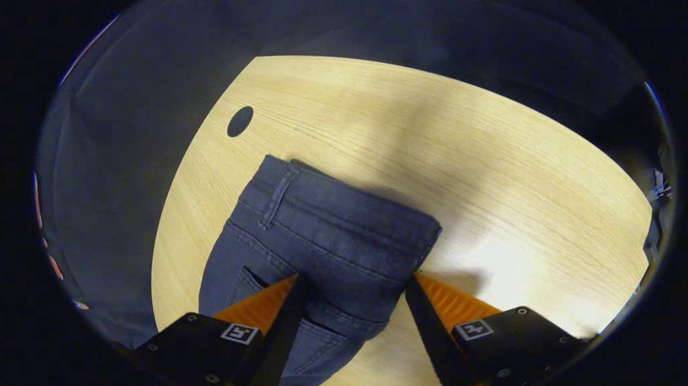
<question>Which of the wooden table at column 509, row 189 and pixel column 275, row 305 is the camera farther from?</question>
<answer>the wooden table at column 509, row 189</answer>
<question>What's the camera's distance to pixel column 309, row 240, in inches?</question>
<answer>6.6in</answer>
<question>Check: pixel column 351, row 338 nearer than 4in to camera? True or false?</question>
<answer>false</answer>
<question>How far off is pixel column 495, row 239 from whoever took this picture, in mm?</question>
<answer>130mm</answer>
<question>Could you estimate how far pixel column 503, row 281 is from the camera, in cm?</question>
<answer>11.8cm</answer>
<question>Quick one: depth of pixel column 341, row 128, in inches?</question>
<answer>8.3in</answer>
